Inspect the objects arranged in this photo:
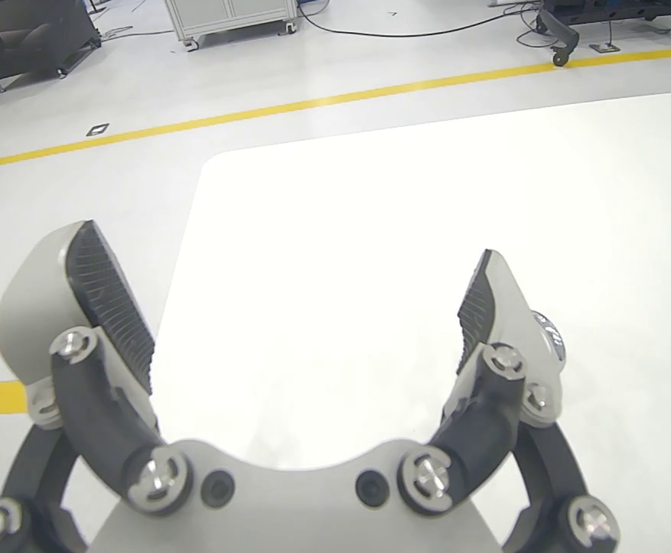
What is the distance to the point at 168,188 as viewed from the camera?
1539 mm

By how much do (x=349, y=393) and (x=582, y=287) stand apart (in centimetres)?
19.6

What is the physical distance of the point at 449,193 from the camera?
0.368m

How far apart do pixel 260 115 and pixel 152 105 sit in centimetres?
78.5

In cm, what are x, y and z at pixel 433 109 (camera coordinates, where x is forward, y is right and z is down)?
(172.3, 47.3, -80.0)

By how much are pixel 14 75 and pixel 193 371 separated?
3822mm

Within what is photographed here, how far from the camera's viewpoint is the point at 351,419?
0.253 m

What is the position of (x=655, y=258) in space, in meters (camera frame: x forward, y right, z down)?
(0.300, 0.255, -0.014)

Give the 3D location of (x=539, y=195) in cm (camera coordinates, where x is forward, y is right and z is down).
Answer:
(35.4, 19.4, -7.7)

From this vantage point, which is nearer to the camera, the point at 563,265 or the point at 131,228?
the point at 563,265

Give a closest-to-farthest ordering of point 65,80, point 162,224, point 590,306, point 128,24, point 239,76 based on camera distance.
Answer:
1. point 590,306
2. point 162,224
3. point 239,76
4. point 65,80
5. point 128,24

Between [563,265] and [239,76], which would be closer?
[563,265]

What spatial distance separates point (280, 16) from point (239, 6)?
30.9 centimetres

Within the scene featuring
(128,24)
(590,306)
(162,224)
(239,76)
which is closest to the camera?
(590,306)

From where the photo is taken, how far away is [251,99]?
1.978 metres

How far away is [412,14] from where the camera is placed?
8.287ft

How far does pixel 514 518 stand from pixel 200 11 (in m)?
3.279

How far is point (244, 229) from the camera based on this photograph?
36.6cm

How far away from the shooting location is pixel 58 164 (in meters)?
1.769

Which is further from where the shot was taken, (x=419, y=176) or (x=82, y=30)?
(x=82, y=30)

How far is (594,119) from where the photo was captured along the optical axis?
0.413 meters

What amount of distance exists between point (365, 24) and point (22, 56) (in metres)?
2.669

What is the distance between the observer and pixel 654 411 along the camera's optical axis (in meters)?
0.237
